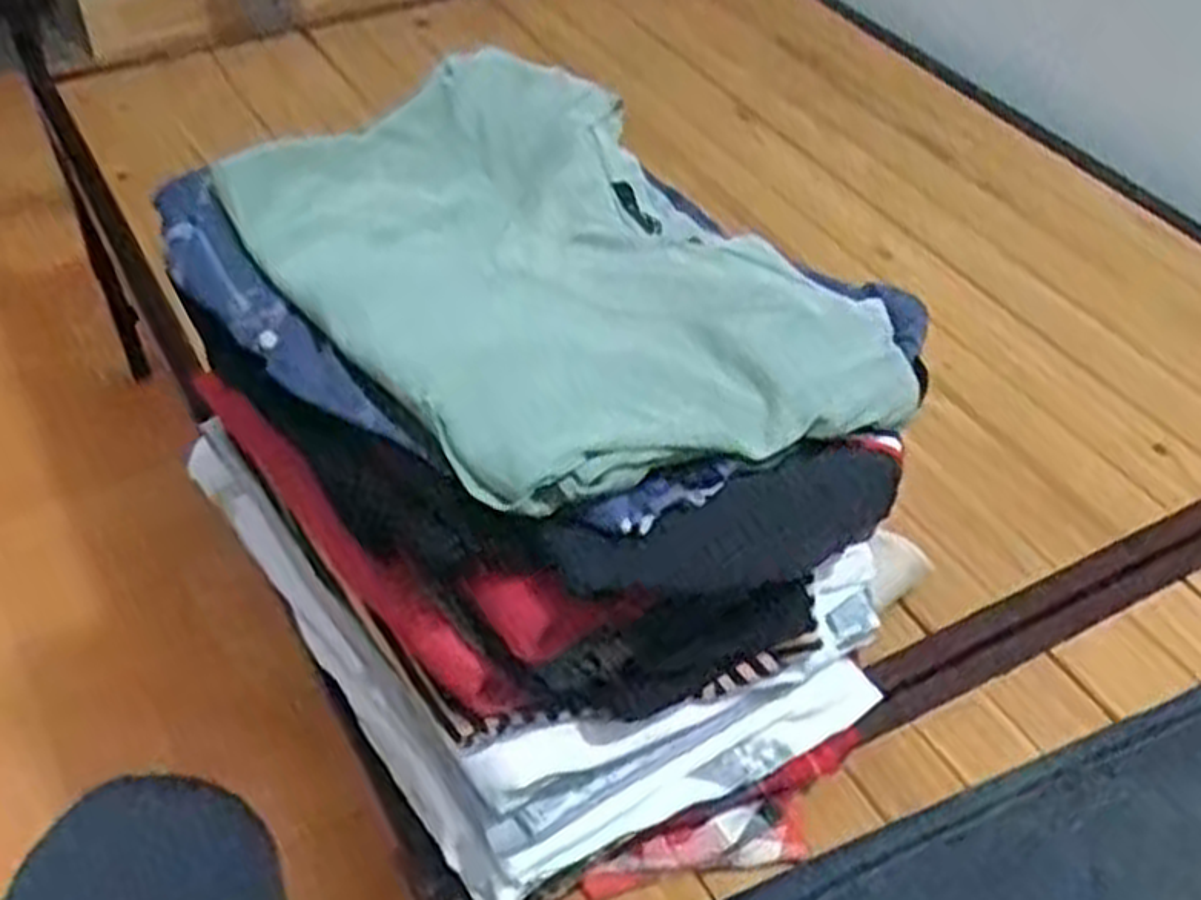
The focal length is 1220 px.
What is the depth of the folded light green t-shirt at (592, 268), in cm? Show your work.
Edge pixels: (212, 168), (919, 399)
Real size: about 33.2 cm
Size in the image = sqrt((919 - 212)^2 + (399 - 168)^2) = 744 px
Depth = focal length * real size / size in the image = 1220 * 33.2 / 744 = 54.4 cm
